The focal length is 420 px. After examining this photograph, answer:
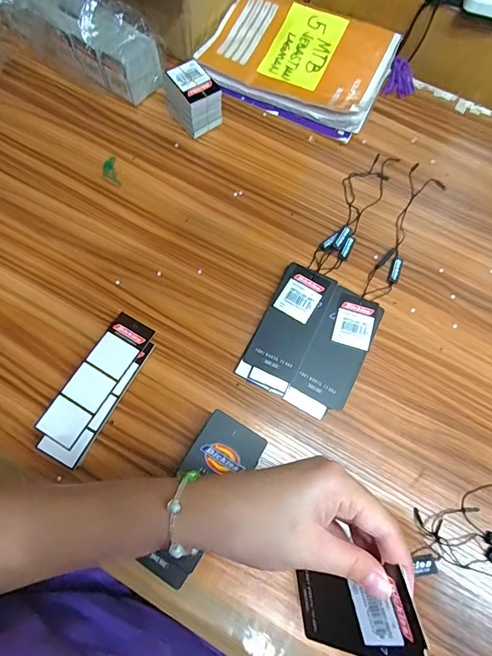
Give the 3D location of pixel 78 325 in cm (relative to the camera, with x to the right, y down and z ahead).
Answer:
(-15.1, -0.2, 37.6)

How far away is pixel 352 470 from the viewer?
353mm

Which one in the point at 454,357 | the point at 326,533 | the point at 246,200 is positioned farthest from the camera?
the point at 246,200

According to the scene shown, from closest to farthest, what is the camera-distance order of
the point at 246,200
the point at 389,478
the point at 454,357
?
1. the point at 389,478
2. the point at 454,357
3. the point at 246,200

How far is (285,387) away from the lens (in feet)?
1.225

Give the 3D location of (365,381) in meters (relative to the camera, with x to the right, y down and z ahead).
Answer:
(0.108, 0.048, 0.376)

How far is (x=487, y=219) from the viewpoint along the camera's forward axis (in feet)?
1.442

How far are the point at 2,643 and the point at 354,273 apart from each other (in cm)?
37.4

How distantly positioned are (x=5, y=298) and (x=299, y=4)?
47.6 cm

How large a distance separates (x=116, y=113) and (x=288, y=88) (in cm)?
20.0

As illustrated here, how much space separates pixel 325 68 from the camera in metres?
0.484

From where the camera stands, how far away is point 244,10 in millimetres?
502

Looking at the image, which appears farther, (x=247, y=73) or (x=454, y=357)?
(x=247, y=73)

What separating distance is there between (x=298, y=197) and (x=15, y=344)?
1.027 feet

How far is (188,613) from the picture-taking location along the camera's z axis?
0.315 meters

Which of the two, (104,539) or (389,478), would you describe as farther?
(389,478)

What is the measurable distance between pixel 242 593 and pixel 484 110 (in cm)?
56.5

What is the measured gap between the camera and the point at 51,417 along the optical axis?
345mm

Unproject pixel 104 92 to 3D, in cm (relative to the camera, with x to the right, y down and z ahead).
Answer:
(-16.7, -27.9, 49.5)

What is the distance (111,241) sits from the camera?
0.420 meters

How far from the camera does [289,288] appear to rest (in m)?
0.395

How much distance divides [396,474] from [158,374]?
8.72 inches

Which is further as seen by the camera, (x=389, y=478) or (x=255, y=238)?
(x=255, y=238)
